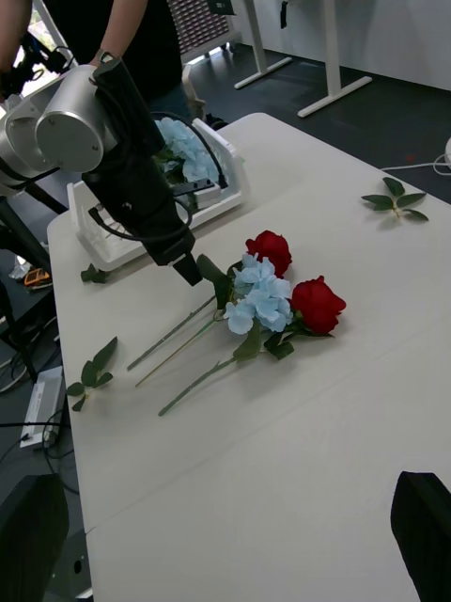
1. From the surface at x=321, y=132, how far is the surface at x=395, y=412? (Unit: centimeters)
Approx. 234.3 cm.
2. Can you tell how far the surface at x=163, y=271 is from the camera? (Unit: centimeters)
Approx. 75.3 cm.
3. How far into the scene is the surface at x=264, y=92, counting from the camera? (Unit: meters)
Approx. 3.064 m.
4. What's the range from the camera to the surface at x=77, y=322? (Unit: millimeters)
Approx. 734 mm.
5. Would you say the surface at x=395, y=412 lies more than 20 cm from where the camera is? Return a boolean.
True
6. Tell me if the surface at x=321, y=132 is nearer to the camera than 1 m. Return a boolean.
False
